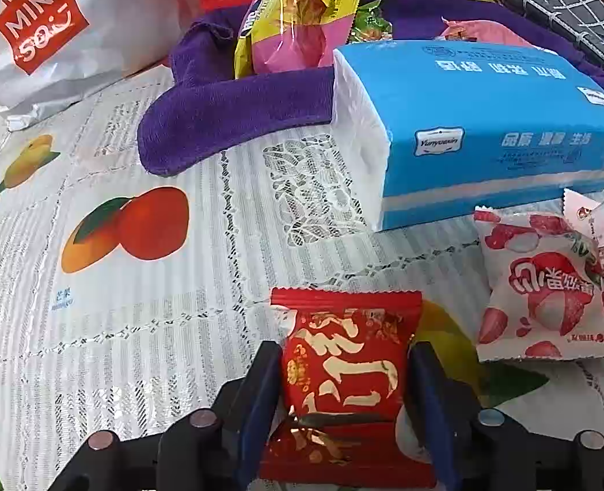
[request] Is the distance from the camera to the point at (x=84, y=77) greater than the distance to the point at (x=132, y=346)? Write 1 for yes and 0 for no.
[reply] 1
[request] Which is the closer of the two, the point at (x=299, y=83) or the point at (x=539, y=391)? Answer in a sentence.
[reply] In the comparison between the point at (x=299, y=83) and the point at (x=539, y=391), the closer to the camera is the point at (x=539, y=391).
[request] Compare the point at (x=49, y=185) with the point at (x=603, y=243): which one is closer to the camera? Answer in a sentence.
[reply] The nearer to the camera, of the point at (x=49, y=185) and the point at (x=603, y=243), is the point at (x=603, y=243).
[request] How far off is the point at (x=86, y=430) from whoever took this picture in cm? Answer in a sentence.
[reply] Along the camera's viewing axis, the point at (x=86, y=430) is 11.2 centimeters out.
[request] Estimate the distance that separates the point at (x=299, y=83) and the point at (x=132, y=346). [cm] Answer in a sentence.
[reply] The direct distance between the point at (x=299, y=83) and the point at (x=132, y=346) works out to 15.9 centimeters.
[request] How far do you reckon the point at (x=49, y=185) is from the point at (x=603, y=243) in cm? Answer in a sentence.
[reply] The point at (x=49, y=185) and the point at (x=603, y=243) sit about 34.8 centimeters from each other.
